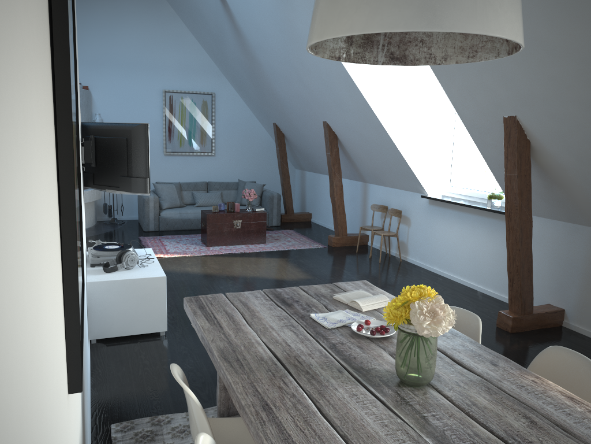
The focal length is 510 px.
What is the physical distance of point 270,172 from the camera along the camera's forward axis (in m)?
10.5

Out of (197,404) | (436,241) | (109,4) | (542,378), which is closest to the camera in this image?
(197,404)

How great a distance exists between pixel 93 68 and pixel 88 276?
610 cm

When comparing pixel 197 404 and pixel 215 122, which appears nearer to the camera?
pixel 197 404

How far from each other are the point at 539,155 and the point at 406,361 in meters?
3.12

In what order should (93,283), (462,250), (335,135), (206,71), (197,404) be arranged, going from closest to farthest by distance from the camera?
1. (197,404)
2. (93,283)
3. (462,250)
4. (335,135)
5. (206,71)

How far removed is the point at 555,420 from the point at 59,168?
163 centimetres

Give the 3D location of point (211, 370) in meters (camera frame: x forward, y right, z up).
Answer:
(3.64, -0.60, -1.05)

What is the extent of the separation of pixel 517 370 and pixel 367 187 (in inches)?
238

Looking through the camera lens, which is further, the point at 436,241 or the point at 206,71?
the point at 206,71

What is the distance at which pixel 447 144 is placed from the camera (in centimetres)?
644

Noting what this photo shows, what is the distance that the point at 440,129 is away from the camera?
642 centimetres

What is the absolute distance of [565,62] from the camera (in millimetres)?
3373

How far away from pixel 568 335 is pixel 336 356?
3308mm

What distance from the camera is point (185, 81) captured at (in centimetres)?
958

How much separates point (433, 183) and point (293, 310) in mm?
4383

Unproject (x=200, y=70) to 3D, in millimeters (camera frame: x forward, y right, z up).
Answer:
(9650, -1790, 2846)

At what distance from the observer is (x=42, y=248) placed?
646 mm

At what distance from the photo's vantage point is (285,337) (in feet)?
7.42

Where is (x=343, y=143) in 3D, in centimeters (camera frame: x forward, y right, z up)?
(754, 70, 115)

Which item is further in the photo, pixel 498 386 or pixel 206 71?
pixel 206 71

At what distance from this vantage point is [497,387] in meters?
1.87

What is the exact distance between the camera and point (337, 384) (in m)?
1.85
